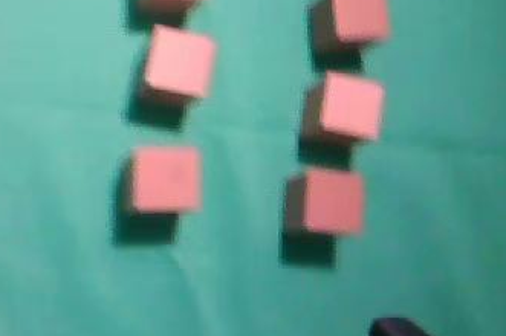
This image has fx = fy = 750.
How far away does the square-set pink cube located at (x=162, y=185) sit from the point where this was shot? Relative to the camera, the square-set pink cube located at (x=162, y=185) sits at a depth of 34.3 cm.
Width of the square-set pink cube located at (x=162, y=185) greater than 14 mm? Yep.
